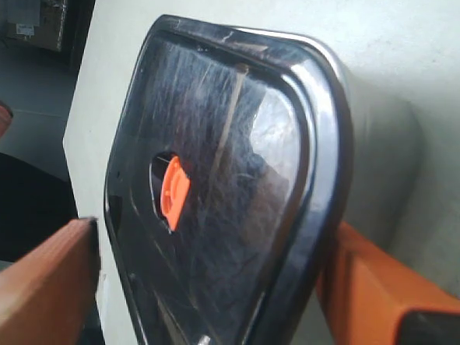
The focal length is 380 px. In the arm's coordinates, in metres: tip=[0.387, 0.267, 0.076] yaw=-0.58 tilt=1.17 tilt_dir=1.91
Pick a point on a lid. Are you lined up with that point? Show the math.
Lid: pixel (227, 181)
Spot straight below the gripper: (220, 243)
Gap right in the picture ~ 0.004 m
Gap up in the picture ~ 0.019 m
Picture right, in the arm's axes = (cos(yaw), sin(yaw)) = (cos(-0.58), sin(-0.58)) = (0.836, -0.548)
Picture up, in the arm's axes = (-sin(yaw), cos(yaw)) = (0.548, 0.836)
Move = gap right * picture right + gap up * picture up = 0.004 * (0.836, -0.548) + 0.019 * (0.548, 0.836) = (0.014, 0.014) m
New position = tip + move = (0.387, 0.267) + (0.014, 0.014) = (0.401, 0.281) m
Distance to move = sqrt(0.014**2 + 0.014**2) = 0.01980 m
Lined up (within 0.02 m)? 0.01980 < 0.02, so yes
